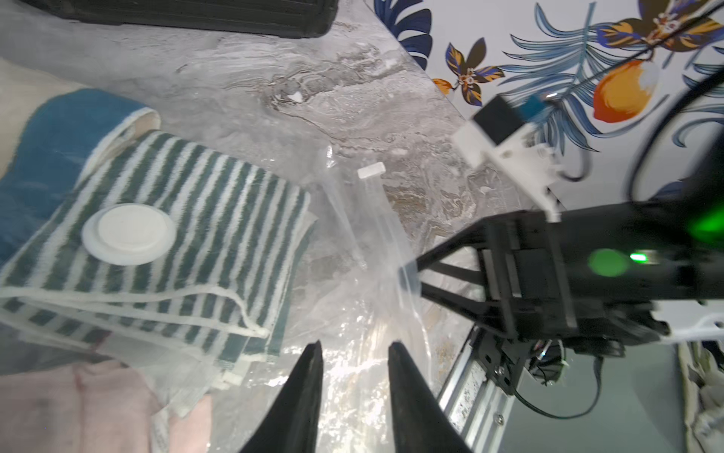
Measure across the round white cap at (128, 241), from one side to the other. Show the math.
Actual size ≈ 4.5 cm
Opposite edges: (128, 203), (128, 265)
Apparent size = 265 − 203 = 62 px
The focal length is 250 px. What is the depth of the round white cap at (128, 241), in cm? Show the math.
Depth = focal length × actual size ÷ apparent size = 250 × 4.5 ÷ 62 = 18.1 cm
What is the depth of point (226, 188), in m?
0.254
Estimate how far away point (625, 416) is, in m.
0.396
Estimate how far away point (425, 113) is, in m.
0.475
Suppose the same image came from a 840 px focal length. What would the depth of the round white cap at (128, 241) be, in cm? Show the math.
Depth = focal length × actual size ÷ apparent size = 840 × 4.5 ÷ 62 = 61.0 cm
